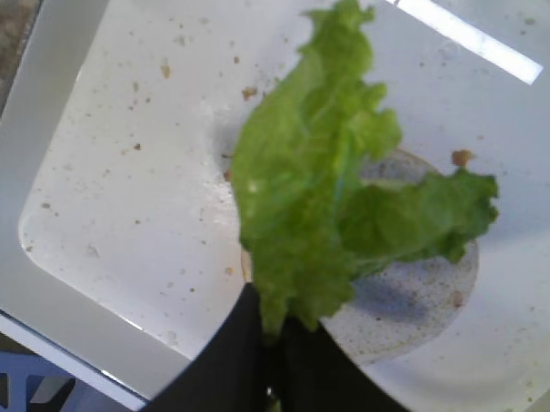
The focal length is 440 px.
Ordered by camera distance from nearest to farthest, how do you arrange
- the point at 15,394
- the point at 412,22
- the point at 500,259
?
the point at 412,22
the point at 500,259
the point at 15,394

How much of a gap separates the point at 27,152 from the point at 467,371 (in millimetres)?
207

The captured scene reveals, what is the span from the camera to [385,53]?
15.8 centimetres

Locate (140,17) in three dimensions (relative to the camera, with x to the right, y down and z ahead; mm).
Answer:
(-51, -72, 168)

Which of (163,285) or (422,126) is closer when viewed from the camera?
(422,126)

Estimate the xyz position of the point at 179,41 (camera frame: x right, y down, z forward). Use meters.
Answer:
(-0.036, -0.063, 0.168)

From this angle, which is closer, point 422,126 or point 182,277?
point 422,126

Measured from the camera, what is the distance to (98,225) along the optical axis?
0.650 feet

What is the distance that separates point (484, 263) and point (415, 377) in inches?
2.34

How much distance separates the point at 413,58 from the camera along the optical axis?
157mm

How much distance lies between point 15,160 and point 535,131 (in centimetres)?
20.1

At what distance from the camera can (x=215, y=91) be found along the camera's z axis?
0.172m

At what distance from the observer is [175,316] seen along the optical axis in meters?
0.206

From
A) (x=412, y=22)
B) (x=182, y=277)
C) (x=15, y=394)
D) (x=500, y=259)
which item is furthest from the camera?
(x=15, y=394)

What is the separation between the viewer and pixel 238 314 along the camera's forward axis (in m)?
0.098

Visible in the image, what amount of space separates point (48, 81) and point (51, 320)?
10.3 centimetres

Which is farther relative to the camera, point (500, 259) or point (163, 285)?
point (163, 285)

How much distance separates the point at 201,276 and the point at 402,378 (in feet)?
0.325

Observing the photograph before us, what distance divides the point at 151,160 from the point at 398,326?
4.74 inches

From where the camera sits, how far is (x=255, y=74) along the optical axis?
16.8cm

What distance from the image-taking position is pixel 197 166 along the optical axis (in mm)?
182

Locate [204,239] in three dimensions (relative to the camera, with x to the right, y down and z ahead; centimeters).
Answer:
(-3.1, 1.4, 19.2)

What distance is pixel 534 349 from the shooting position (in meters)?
0.185
